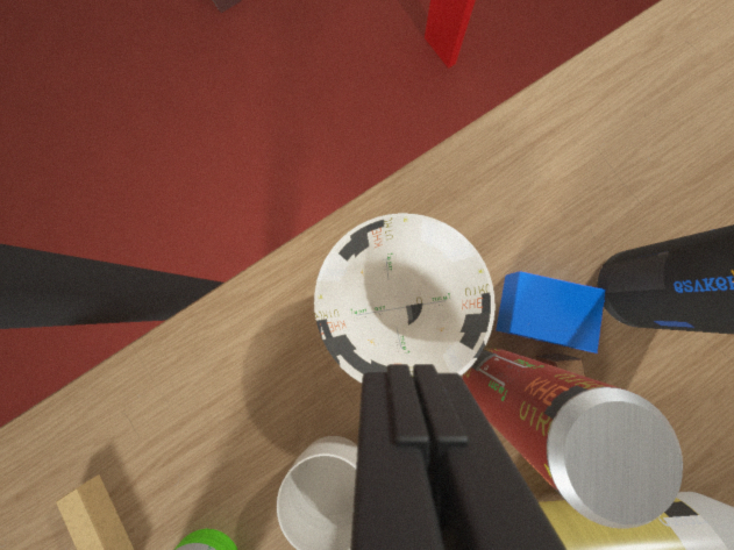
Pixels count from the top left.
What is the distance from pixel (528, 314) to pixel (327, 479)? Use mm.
207
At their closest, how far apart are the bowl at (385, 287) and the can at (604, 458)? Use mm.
16
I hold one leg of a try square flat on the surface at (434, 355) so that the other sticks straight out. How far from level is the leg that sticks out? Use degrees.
30
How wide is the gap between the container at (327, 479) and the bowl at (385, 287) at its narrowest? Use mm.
63
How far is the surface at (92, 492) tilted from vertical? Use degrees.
0
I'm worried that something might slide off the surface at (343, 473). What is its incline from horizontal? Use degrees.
0
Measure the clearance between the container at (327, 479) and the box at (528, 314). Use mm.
147
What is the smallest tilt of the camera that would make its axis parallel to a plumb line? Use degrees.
7
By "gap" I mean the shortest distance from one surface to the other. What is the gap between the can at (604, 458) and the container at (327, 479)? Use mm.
93
